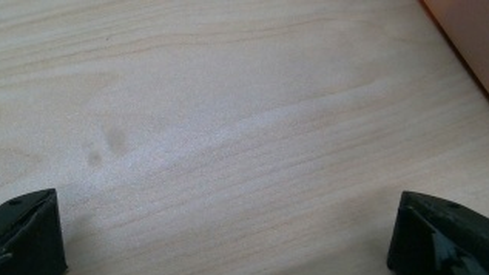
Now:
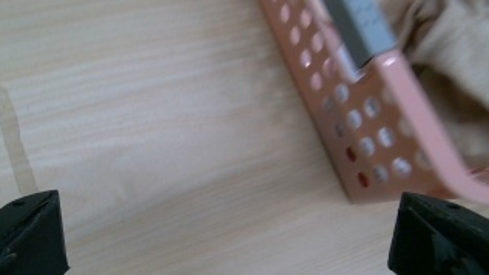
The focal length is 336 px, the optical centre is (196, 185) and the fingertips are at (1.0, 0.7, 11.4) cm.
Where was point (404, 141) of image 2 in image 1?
out of view
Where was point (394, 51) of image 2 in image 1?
out of view
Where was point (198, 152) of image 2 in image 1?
[236, 81]
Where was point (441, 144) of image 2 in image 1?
out of view
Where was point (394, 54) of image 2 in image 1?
out of view
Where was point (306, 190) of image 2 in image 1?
[442, 146]
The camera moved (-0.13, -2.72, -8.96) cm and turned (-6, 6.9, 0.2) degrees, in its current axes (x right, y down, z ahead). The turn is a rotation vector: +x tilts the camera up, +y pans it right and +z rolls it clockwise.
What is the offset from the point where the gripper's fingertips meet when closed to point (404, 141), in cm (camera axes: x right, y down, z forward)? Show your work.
Same point in image 1: out of view, so can't triangulate
Depth ≈ 14.2 cm
Right of the camera = (x − centre x) × depth ÷ focal length = (404 − 196) × 14.2 ÷ 336 = 8.8 cm
Down from the camera = (y − centre y) × depth ÷ focal length = (141 − 185) × 14.2 ÷ 336 = -1.9 cm
From the fingertips = (right, down, depth) − fingertips = (8.8, -1.9, 14.2) − (1.0, 0.7, 11.4) = (7.8, -2.6, 2.8) cm
Is that point where the fingertips would close? no
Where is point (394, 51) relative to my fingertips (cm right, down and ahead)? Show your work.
Same point in image 1: out of view, so can't triangulate
Depth ≈ 12.6 cm
Right of the camera = (x − centre x) × depth ÷ focal length = (394 − 196) × 12.6 ÷ 336 = 7.4 cm
Down from the camera = (y − centre y) × depth ÷ focal length = (51 − 185) × 12.6 ÷ 336 = -5.0 cm
From the fingertips = (right, down, depth) − fingertips = (7.4, -5.0, 12.6) − (1.0, 0.7, 11.4) = (6.4, -5.7, 1.2) cm
Is that point where the fingertips would close? no
